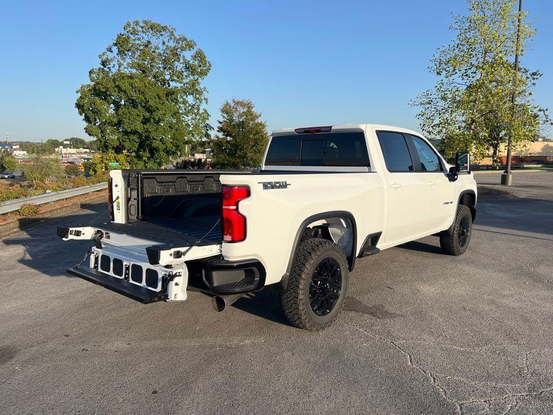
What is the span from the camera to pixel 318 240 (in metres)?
3.72

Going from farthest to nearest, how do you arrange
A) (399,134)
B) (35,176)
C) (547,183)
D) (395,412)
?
(35,176) > (547,183) > (399,134) > (395,412)

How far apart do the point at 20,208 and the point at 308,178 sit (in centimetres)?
939

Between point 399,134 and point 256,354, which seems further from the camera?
point 399,134

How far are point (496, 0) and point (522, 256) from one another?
12340mm

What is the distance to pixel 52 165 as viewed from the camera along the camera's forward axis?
3056 cm

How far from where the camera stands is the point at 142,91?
27266mm

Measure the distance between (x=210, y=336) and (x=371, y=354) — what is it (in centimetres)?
147

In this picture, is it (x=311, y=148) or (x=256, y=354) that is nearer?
(x=256, y=354)

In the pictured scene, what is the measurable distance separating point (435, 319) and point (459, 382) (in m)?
1.17

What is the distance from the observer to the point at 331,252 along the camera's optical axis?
12.3 ft

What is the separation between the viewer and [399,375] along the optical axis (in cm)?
301

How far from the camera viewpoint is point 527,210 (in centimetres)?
1180

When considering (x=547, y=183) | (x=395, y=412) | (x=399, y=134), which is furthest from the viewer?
(x=547, y=183)

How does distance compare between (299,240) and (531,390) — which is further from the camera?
(299,240)

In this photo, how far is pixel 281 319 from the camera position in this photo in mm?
4016

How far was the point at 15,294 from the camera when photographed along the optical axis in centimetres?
485

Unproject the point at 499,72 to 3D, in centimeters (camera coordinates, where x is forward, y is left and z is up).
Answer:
(1435, -818, 496)

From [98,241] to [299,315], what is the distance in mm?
2118

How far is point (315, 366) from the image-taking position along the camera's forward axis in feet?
10.3

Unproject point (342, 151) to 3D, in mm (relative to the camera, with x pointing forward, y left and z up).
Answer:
(4840, -817, 690)

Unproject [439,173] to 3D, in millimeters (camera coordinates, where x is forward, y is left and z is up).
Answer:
(5660, -2360, 495)

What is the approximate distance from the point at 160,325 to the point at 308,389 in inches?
71.0
